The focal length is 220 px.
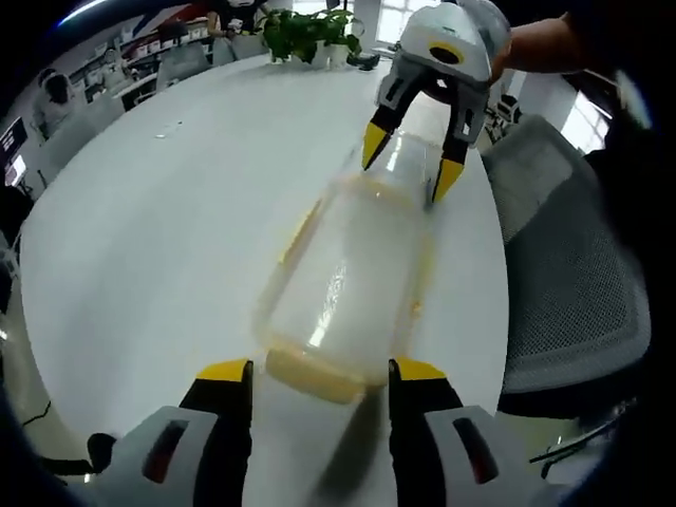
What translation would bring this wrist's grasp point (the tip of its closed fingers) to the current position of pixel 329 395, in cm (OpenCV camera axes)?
(0.1, 4.1, 0.4)

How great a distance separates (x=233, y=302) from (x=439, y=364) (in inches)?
6.47

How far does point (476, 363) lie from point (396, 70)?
272mm

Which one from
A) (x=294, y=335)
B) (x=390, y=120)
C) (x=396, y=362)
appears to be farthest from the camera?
(x=390, y=120)

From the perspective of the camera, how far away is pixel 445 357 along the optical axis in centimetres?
14.5

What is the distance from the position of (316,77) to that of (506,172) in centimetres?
57.5

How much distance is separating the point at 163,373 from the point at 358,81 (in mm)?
765

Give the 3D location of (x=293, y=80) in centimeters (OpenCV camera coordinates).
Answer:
(-10.8, -49.8, 48.4)

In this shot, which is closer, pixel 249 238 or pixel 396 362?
pixel 396 362

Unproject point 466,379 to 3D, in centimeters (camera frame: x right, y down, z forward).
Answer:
(10.8, 9.8, 13.4)

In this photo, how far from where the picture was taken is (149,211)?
0.650ft

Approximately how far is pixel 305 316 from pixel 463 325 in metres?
0.131

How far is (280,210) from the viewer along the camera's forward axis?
208 mm

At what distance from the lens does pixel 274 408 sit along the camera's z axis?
120mm

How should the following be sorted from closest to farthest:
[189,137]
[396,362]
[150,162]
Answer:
[396,362] < [150,162] < [189,137]

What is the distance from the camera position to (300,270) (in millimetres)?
176

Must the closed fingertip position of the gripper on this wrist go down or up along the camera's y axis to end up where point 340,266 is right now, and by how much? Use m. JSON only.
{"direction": "up", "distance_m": 0.042}

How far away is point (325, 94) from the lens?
0.415 meters

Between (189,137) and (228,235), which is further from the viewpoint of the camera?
(189,137)

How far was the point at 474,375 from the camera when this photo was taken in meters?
0.136

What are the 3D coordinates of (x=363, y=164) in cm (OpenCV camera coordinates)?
(3.4, -9.7, 22.1)

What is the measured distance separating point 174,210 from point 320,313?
19.3 centimetres

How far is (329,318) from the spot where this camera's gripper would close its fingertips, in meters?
0.034

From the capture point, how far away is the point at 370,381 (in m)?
0.134

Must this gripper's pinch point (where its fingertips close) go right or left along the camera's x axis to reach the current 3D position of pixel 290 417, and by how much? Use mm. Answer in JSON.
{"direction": "left", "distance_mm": 24}

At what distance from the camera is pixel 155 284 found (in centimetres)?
15.5

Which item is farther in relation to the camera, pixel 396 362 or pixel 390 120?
pixel 390 120
